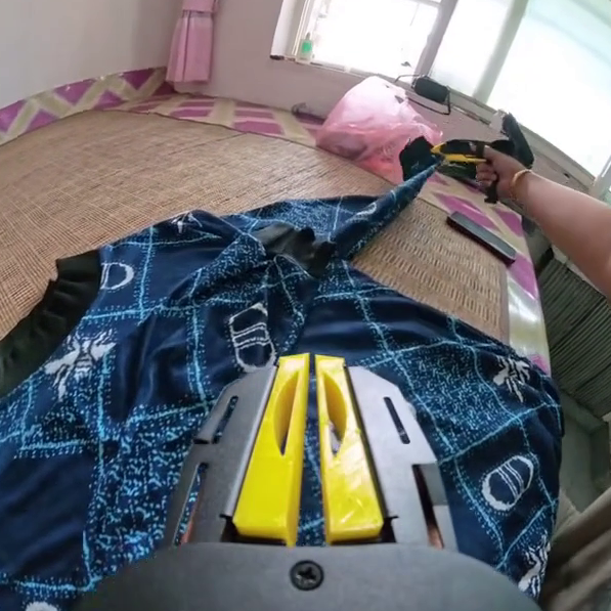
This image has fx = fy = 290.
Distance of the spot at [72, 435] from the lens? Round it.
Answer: Approximately 20cm
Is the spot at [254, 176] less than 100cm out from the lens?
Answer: Yep
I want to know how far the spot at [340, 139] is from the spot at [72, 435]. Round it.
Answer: Approximately 103cm
